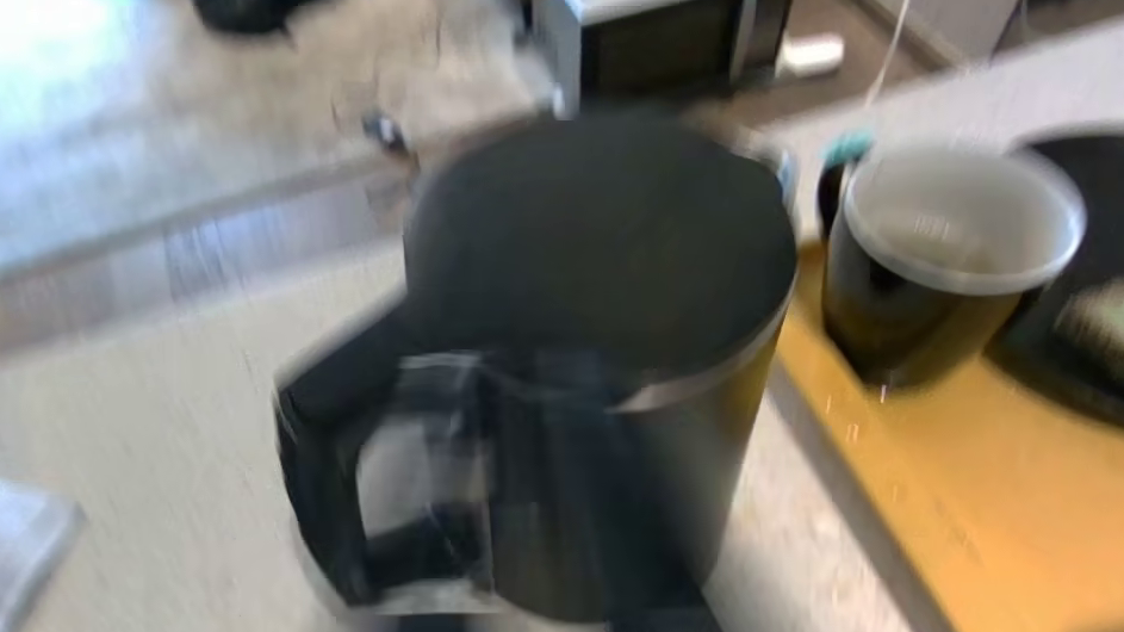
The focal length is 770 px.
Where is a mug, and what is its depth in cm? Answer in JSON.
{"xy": [951, 220], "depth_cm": 37.6}
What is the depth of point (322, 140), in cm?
195.7
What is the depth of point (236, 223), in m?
1.828
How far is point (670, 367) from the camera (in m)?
0.204
